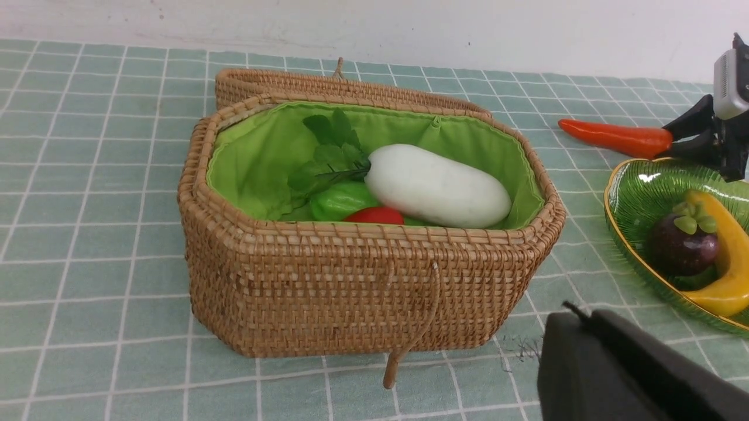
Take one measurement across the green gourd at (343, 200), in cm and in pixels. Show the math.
Real span ≈ 4.9 cm
Opposite edges: (311, 212), (368, 191)
Span in pixels = √((368 − 311)² + (212 − 191)²) = 61 px
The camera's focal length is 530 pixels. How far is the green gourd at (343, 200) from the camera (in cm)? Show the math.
Depth = focal length × real span ÷ span in pixels = 530 × 4.9 ÷ 61 = 42.6 cm
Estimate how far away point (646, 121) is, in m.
0.801
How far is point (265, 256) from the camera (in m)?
0.319
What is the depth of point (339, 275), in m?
0.337
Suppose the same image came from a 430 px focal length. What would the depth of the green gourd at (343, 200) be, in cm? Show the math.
Depth = focal length × real span ÷ span in pixels = 430 × 4.9 ÷ 61 = 34.5 cm
